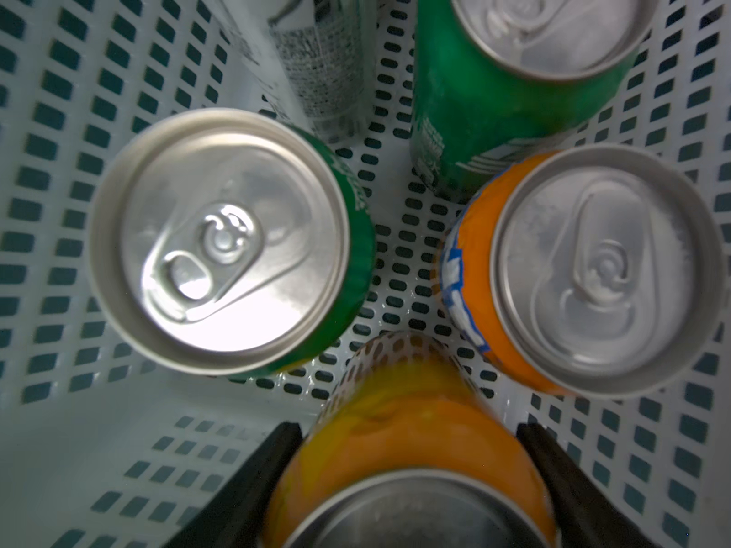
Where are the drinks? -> The drinks are in a white basket with holes.
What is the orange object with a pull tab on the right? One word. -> Can
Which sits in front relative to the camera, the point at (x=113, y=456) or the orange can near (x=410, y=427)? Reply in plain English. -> The orange can near (x=410, y=427) is nearer the lens.
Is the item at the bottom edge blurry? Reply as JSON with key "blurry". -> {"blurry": true}
